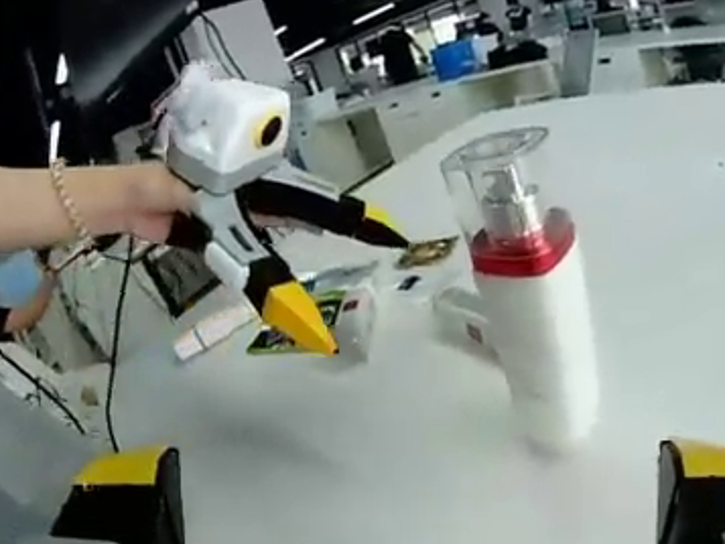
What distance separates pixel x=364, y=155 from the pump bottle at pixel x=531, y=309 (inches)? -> Around 160.4 in
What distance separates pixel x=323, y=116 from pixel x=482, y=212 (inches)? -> Around 147.7 in
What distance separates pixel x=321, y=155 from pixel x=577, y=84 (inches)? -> Around 98.9 in
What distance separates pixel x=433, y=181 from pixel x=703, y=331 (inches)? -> Around 22.3 in
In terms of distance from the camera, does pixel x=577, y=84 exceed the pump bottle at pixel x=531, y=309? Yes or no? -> Yes
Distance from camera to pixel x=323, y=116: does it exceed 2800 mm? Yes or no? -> Yes
